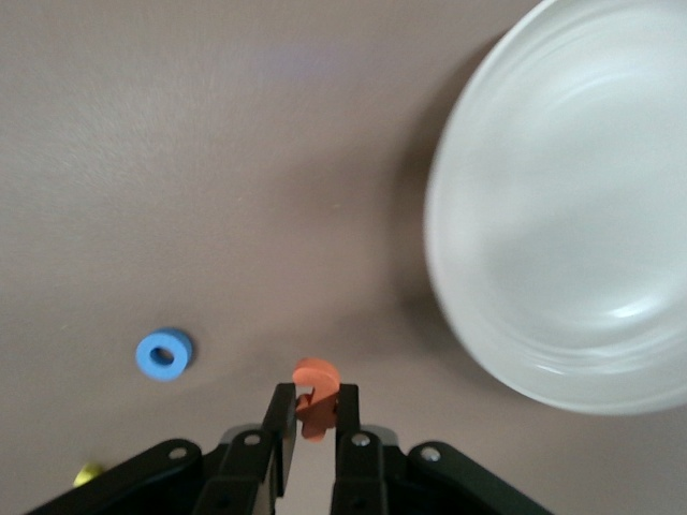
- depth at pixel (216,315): 0.206 metres.
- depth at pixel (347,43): 0.176 metres.
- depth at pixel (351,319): 0.211 metres.
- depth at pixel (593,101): 0.186 metres.
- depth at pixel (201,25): 0.171 metres.
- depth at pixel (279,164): 0.188 metres.
